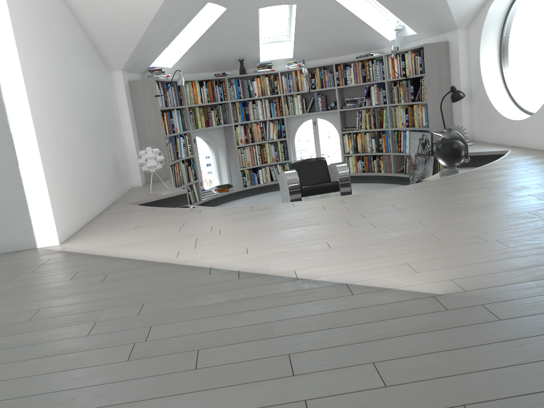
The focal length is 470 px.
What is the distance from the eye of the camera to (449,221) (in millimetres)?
2870

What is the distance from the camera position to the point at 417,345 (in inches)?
61.5

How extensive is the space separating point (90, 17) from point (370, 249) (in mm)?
3854

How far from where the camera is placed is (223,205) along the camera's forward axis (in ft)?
25.3

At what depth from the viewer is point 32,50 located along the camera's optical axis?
3566 mm

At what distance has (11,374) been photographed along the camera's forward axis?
1713 mm

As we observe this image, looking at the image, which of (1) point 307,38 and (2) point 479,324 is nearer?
(2) point 479,324

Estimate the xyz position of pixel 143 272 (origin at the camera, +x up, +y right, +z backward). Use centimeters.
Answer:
(-47, -72, -266)

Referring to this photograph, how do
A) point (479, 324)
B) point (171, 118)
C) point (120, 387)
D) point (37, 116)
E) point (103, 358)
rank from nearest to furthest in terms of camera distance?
1. point (120, 387)
2. point (479, 324)
3. point (103, 358)
4. point (37, 116)
5. point (171, 118)

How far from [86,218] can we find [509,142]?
4.72 m

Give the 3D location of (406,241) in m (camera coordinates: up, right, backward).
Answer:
(-0.29, 0.74, -2.61)

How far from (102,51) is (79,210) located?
222 cm

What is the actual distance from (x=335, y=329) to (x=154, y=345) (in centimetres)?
69

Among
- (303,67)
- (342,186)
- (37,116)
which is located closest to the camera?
(37,116)

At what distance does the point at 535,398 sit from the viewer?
1.24m

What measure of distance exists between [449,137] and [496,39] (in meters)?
1.86

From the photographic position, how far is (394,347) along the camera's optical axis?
157 centimetres

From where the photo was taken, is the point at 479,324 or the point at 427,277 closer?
the point at 479,324

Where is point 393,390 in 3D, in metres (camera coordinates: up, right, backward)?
(-0.57, 0.35, -1.35)

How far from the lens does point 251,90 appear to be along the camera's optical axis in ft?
26.2

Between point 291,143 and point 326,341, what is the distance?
23.6ft

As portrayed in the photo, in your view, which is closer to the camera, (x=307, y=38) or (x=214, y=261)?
(x=214, y=261)

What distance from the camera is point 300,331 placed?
5.77 ft
